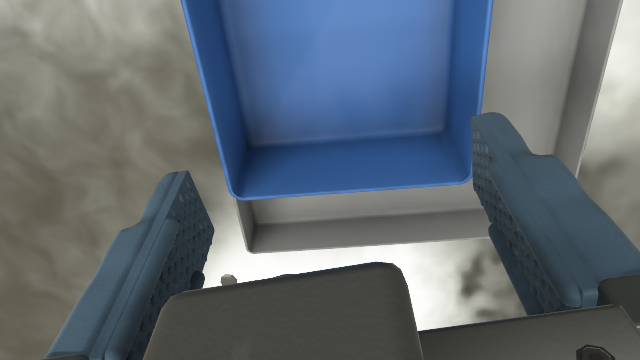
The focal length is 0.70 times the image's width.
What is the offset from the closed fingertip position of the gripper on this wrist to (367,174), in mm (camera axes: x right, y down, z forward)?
(36, -4, 229)

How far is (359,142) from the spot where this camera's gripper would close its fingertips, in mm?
281

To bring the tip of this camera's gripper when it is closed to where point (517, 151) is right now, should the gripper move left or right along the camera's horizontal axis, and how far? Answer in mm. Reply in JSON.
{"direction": "right", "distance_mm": 49}

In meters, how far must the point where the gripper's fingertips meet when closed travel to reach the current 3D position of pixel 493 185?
0.05

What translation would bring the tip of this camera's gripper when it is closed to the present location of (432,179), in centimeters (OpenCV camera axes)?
(8.8, 0.0, 21.4)

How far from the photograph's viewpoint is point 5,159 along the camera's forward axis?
46.8cm

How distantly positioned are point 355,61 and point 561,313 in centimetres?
35.4

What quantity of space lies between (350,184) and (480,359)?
0.31 metres

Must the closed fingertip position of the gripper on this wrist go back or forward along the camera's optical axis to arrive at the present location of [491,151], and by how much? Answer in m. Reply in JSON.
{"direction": "back", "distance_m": 0.031}

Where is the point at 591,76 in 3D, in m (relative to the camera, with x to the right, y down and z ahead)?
(0.225, -0.086, 0.375)

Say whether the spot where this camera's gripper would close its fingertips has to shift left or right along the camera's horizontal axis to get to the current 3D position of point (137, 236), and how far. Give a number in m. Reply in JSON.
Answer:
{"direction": "left", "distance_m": 0.055}

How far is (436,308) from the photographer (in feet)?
1.93

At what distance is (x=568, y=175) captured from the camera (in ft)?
0.36

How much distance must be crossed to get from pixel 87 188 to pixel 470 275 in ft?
1.48

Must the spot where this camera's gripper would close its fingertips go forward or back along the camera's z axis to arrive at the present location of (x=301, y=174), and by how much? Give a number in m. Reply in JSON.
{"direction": "forward", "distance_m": 0.239}

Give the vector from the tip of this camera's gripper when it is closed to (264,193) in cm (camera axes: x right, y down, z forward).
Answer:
(-5.1, 1.2, 22.0)

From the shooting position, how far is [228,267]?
1.807 feet

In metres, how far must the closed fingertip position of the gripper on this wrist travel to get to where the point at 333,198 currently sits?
0.33

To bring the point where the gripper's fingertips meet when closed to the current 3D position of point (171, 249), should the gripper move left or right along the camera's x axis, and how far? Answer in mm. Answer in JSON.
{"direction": "left", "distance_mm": 48}

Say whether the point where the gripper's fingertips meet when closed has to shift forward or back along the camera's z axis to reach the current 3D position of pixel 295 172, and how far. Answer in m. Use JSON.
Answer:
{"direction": "forward", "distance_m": 0.243}
